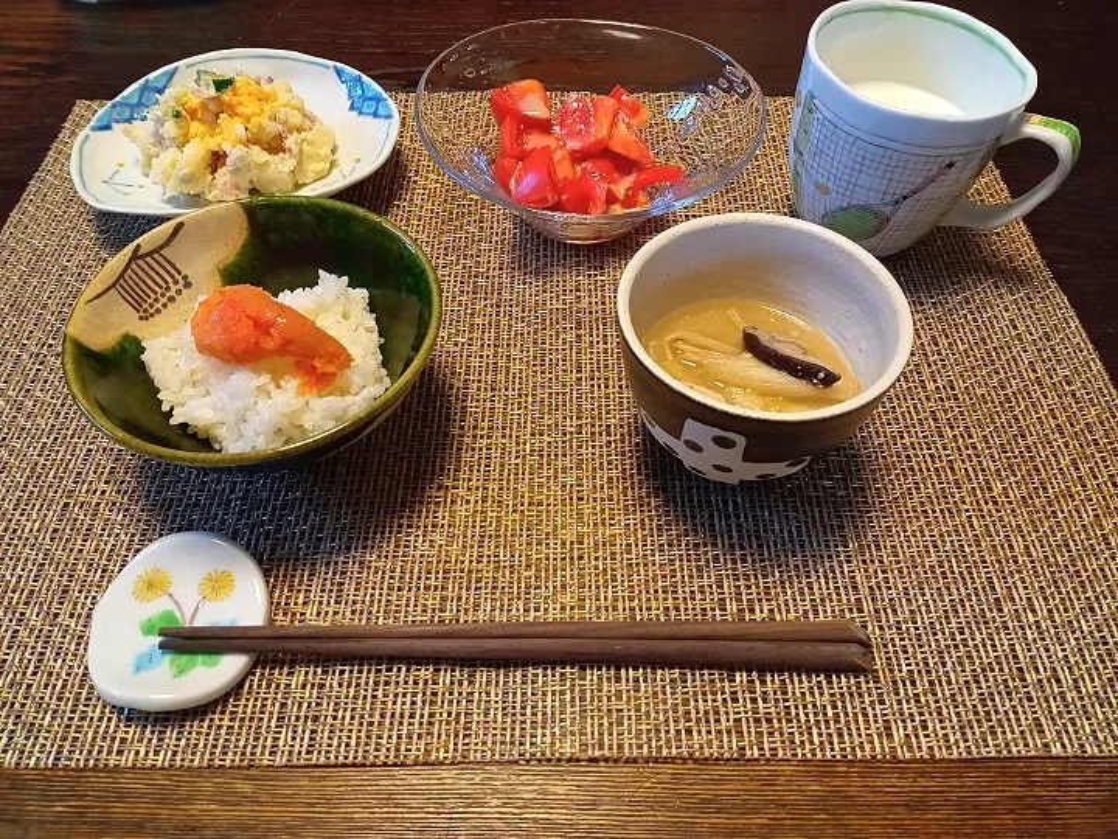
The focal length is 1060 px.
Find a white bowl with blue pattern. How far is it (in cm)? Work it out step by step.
Location: (306, 76)
Edge pixels: (70, 157), (390, 101)
Span in pixels = √((390 − 70)² + (157 − 101)²) = 325 px
Actual span ≈ 14.2 cm
Distance from the camera = focal length × actual span / span in pixels = 1060 × 14.2 / 325 = 46.3 cm
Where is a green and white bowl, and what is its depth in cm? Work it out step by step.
Location: (255, 261)
Edge pixels: (62, 361), (429, 261)
Span in pixels = √((429 − 62)² + (361 − 261)²) = 380 px
Actual span ≈ 13.4 cm
Distance from the camera = focal length × actual span / span in pixels = 1060 × 13.4 / 380 = 37.4 cm
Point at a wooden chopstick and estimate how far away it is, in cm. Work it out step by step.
Location: (533, 647)
Edge pixels: (160, 640), (868, 659)
Span in pixels = √((868 − 160)² + (659 − 640)²) = 708 px
Actual span ≈ 21.4 cm
Distance from the camera = focal length × actual span / span in pixels = 1060 × 21.4 / 708 = 32.0 cm
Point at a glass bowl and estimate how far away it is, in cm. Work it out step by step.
Location: (595, 64)
Edge pixels: (418, 98), (763, 117)
Span in pixels = √((763 − 418)² + (117 − 98)²) = 346 px
Actual span ≈ 15.5 cm
Distance from the camera = focal length × actual span / span in pixels = 1060 × 15.5 / 346 = 47.5 cm
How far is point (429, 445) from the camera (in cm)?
37.1
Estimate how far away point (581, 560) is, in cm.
34.3
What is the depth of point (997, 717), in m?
0.312
